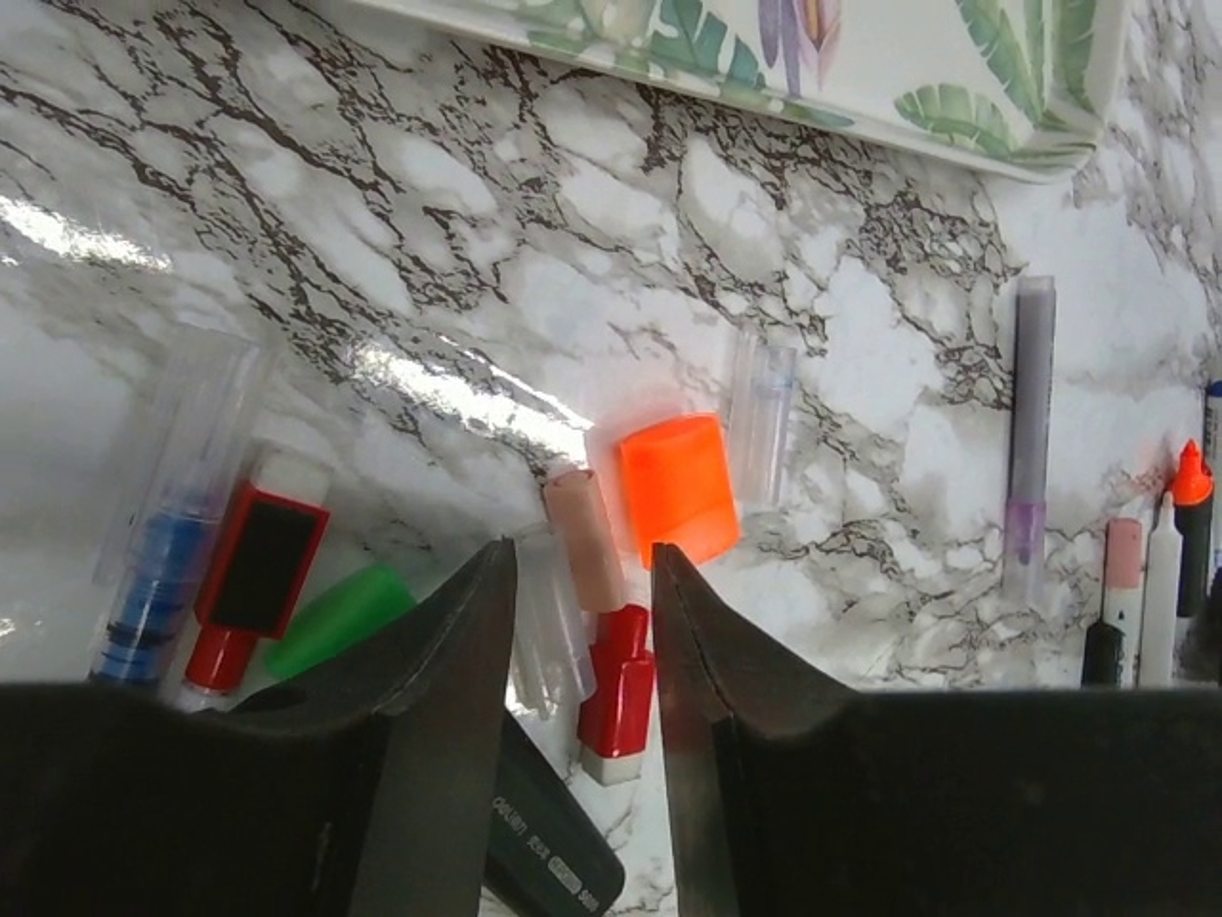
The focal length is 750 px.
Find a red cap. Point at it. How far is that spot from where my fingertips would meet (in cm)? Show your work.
Where the fingertips would meet: pixel (584, 562), depth ≈ 14.9 cm
Red cap: pixel (222, 654), depth ≈ 12.2 cm
Ahead = object depth − fingertip depth = 12.2 − 14.9 = -2.7 cm
Right of the fingertips ≈ -5.8 cm
Down from the fingertips ≈ 1.2 cm
Straight-line distance = √(ahead² + right² + down²) = √((-2.7)² + (-5.8)² + 1.2²) = 6.5 cm
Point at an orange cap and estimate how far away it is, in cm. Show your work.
Pixel: (676, 476)
Edge pixels: (626, 501), (727, 483)
Size in the image = √((727 − 626)² + (501 − 483)²) = 103 px
Real size ≈ 2.5 cm
Distance = focal length × real size ÷ size in the image = 750 × 2.5 ÷ 103 = 18.2 cm
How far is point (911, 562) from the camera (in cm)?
24.8
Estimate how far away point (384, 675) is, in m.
0.083
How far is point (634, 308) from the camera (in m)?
0.170
